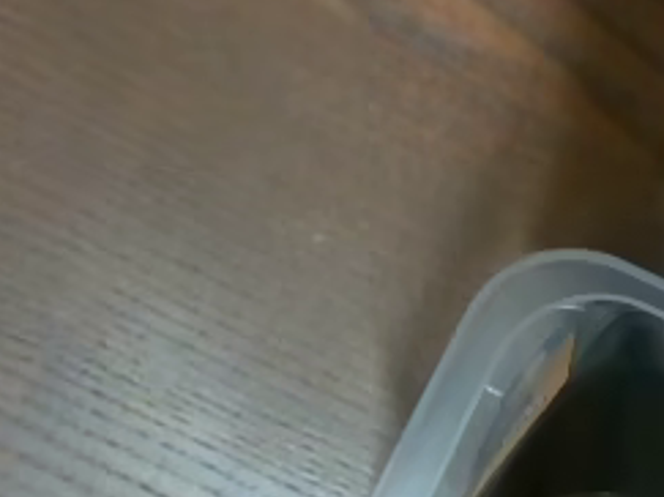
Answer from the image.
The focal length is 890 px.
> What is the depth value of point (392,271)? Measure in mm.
239mm
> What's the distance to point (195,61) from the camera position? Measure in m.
0.239m
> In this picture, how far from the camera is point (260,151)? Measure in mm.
240mm
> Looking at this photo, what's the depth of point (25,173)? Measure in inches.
9.7in
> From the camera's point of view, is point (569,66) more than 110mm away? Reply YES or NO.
YES
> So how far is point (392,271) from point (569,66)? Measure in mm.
71mm
